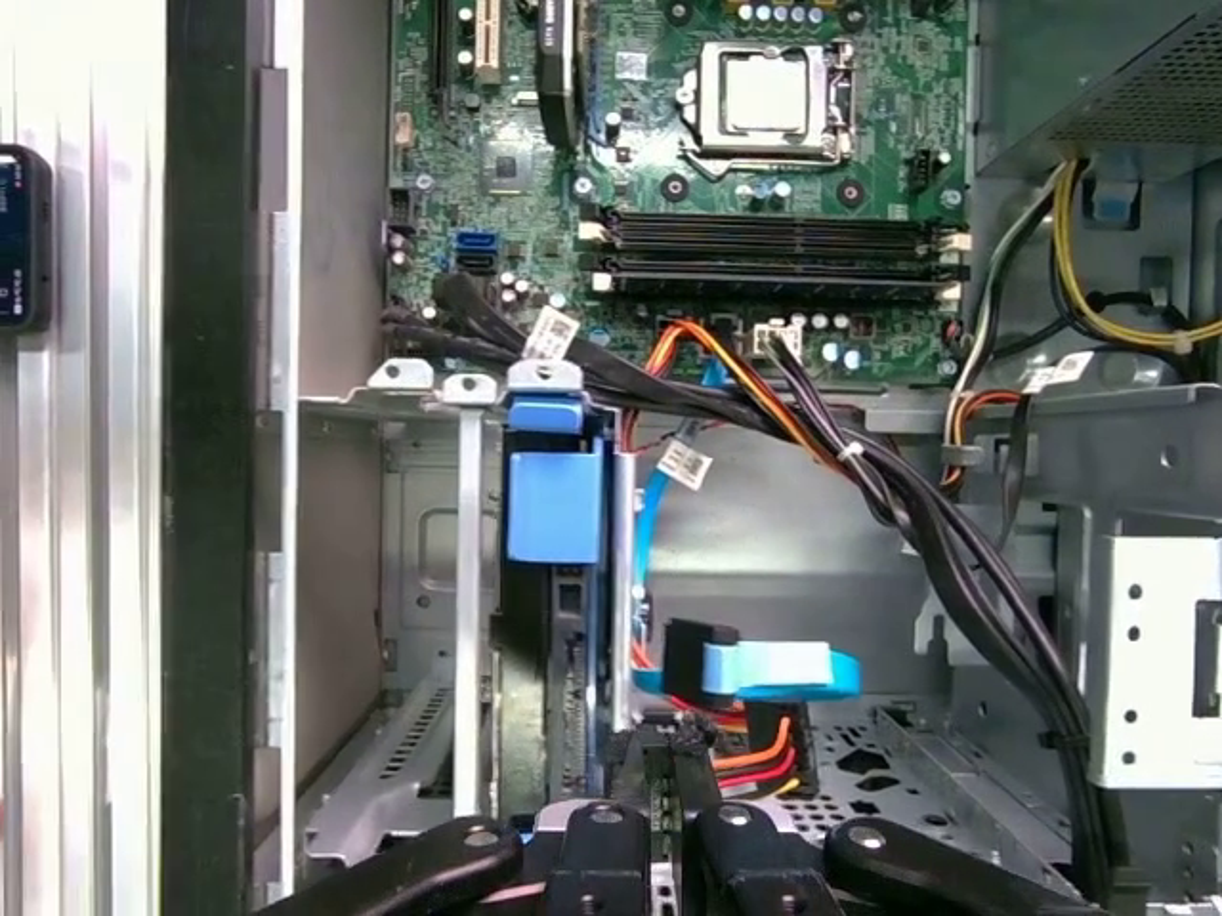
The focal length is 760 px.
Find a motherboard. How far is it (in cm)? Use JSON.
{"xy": [739, 166], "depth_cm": 31.6}
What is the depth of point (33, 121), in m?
0.329
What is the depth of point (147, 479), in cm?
33.3
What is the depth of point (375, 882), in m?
0.096
